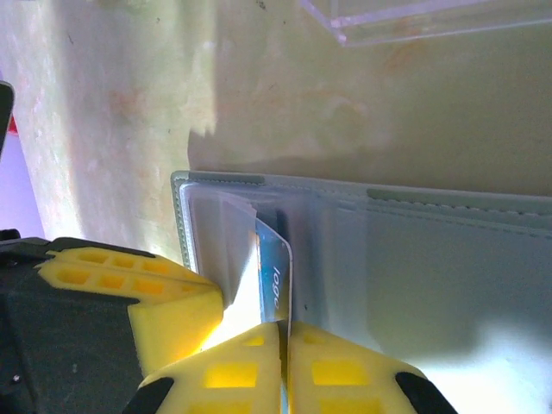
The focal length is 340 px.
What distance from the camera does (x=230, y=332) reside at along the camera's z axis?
15.3cm

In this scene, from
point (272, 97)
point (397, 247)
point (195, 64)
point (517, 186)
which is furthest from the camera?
point (195, 64)

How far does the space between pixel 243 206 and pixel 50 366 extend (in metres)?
0.076

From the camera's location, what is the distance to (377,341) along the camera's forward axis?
9.9cm

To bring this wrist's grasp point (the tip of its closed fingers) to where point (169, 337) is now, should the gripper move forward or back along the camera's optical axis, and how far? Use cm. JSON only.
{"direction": "forward", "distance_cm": 1.9}

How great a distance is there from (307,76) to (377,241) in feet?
0.166

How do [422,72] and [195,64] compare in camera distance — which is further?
[195,64]

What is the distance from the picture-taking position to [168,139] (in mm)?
162

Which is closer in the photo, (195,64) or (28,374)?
(28,374)

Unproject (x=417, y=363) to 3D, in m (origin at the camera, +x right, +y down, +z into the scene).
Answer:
(0.038, 0.042, 0.090)

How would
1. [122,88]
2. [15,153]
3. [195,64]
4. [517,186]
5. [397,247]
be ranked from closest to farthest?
[517,186] < [397,247] < [195,64] < [122,88] < [15,153]

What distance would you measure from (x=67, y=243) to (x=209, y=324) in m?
0.067

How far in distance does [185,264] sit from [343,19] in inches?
5.32

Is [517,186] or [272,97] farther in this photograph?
[272,97]

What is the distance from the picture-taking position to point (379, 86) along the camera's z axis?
82mm

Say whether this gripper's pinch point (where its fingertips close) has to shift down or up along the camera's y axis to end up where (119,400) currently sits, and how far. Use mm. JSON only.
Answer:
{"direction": "down", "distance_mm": 25}

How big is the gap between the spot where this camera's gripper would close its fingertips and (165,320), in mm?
42

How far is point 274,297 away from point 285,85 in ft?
0.214

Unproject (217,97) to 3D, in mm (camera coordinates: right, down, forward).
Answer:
(-23, -42, 128)

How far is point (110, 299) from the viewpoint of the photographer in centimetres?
10.3

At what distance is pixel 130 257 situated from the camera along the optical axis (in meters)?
0.139

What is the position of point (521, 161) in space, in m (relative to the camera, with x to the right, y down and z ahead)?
(0.048, -0.009, 0.065)

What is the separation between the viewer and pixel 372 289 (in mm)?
96

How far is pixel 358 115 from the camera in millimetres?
88

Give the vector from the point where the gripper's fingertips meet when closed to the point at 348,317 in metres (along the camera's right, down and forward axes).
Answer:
(0.020, -0.002, 0.012)

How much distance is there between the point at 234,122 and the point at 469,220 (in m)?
0.085

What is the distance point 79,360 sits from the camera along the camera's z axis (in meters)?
0.100
